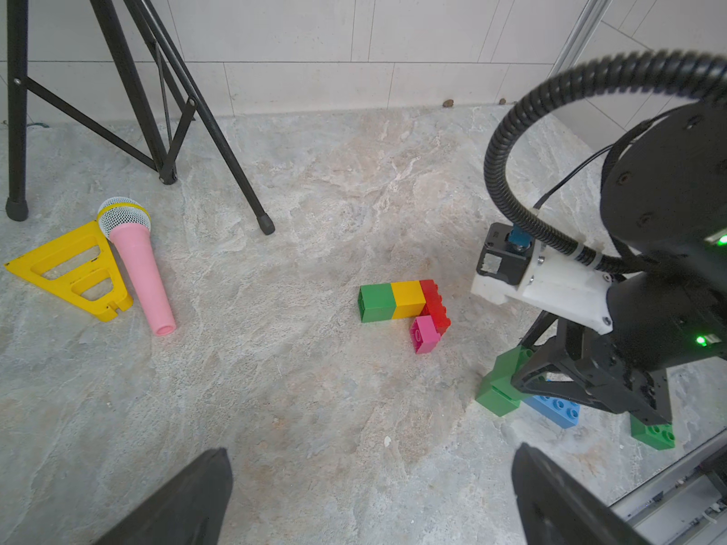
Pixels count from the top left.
Input: To switch this shot from landscape to portrait, suppose you rotate it a quarter turn to the left, counterclockwise. Would the red brick located at 436,302 then sit below or above the microphone?
Output: above
Input: Laying a cloth over one half of the frame, left or right, which half leaves the microphone uncovered?
Output: right
